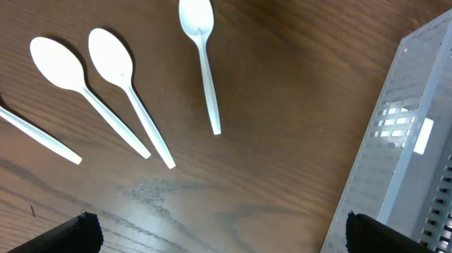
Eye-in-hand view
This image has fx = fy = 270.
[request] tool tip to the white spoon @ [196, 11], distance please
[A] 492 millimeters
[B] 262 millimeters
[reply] B
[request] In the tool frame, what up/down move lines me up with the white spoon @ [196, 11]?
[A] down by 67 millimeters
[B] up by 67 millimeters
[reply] B
